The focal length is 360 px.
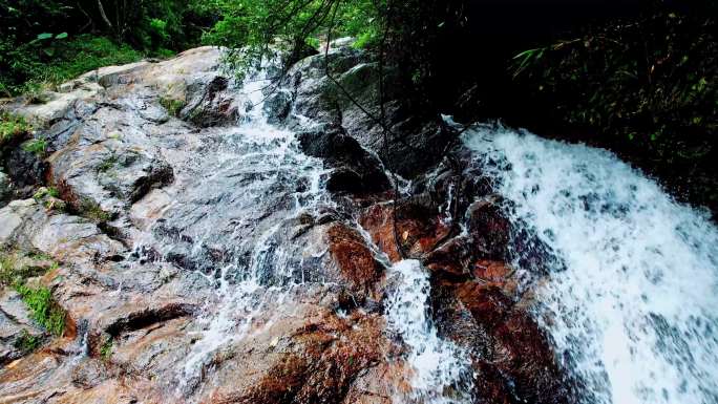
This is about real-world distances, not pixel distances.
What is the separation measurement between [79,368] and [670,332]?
6.34 metres

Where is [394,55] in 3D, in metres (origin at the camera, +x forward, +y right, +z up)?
(6.66, 0.65, 2.71)

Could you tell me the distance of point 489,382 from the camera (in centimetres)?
361

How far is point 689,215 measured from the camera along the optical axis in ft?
16.3

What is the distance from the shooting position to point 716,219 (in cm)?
485

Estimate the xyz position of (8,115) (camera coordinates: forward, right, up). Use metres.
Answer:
(7.29, -7.07, 1.74)

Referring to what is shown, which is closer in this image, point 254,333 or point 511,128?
point 254,333

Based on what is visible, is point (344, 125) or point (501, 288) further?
point (344, 125)

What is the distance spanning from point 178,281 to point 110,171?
2.80 metres

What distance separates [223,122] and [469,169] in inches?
209

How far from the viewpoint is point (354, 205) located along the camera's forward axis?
225 inches

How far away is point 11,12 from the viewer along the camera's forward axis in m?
9.30

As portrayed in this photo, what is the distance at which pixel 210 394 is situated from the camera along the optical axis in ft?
10.6

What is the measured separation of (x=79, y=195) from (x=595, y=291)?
7551mm

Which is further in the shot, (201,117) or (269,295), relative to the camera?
(201,117)

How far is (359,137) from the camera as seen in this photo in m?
7.16

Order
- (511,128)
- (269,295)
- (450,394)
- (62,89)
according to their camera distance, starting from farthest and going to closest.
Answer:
(62,89) → (511,128) → (269,295) → (450,394)

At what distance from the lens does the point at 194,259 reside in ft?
15.8

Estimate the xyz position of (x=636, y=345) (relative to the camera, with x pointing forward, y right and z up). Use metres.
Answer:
(4.07, 3.13, -1.62)

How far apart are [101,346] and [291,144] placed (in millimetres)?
4457

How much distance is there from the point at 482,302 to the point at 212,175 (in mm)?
4667

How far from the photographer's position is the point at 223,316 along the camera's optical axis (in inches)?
162

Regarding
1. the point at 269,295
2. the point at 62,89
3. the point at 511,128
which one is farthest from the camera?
the point at 62,89
